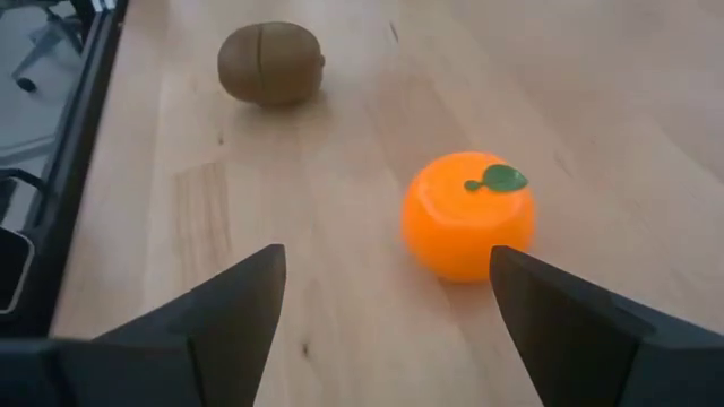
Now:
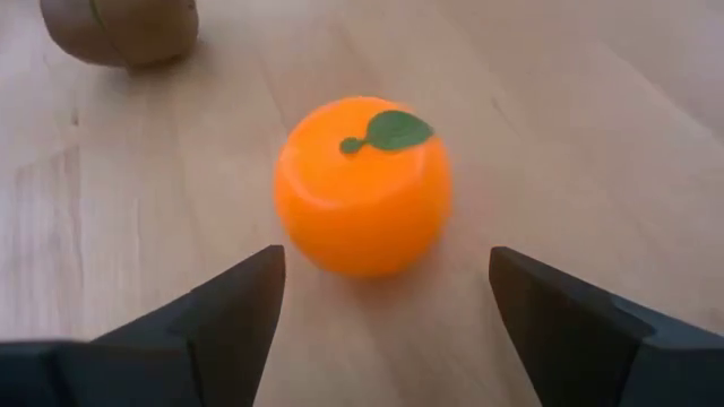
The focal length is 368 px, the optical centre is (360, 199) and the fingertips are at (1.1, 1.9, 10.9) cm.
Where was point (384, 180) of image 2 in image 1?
[495, 212]
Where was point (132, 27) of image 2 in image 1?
[281, 77]
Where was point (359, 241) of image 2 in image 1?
[471, 253]
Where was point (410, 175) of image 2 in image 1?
[511, 210]
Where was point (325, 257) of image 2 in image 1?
[440, 261]
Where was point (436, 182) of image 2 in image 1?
[528, 217]
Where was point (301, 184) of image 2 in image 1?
[434, 209]
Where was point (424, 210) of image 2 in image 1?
[518, 237]
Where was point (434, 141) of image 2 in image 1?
[528, 189]
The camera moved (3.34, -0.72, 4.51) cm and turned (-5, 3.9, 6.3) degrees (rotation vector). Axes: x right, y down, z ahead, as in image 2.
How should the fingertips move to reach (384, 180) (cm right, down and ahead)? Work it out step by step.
Same point in image 1: (495, 212)
Lens distortion: small
With the camera's turn undone = (495, 212) rotated by (5, -3.9, -6.3) degrees = (466, 167)
Parallax in x = 466 - 384 = 82 px
Pixels from centre = 466 - 360 = 106 px
Depth = (focal length × move right - pixels from centre × move ahead) / parallax = (368 × 3.34 - 106 × 4.51) / 82 = (1229.12 - 478.06) / 82 = 751.06 / 82 = 9.2 cm
Right of the camera = (x - centre x) × depth / focal length = (384 - 360) × 9.2 / 368 = 0.6 cm
Down from the camera = (y - centre y) × depth / focal length = (180 - 199) × 9.2 / 368 = -0.5 cm
From the fingertips = (right, down, depth) - fingertips = (0.6, -0.5, 9.2) - (1.1, 1.9, 10.9) = (-0.5, -2.4, -1.7) cm
Between the fingers? no
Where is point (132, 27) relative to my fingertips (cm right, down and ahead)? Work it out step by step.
Same point in image 1: (281, 77)
Lens distortion: small
With the camera's turn undone = (281, 77) rotated by (5, -3.9, -6.3) degrees = (236, 49)
Parallax in x = 236 - 132 = 104 px
Pixels from centre = 236 - 360 = -124 px
Depth = (focal length × move right - pixels from centre × move ahead) / parallax = (368 × 3.34 - (-124) × 4.51) / 104 = (1229.12 - (-559.24)) / 104 = 1788.36 / 104 = 17.2 cm
Right of the camera ≈ -10.8 cm
Down from the camera ≈ -8.1 cm
From the fingertips = (right, down, depth) - fingertips = (-10.8, -8.1, 17.2) - (1.1, 1.9, 10.9) = (-11.9, -10.0, 6.3) cm
Between the fingers? no
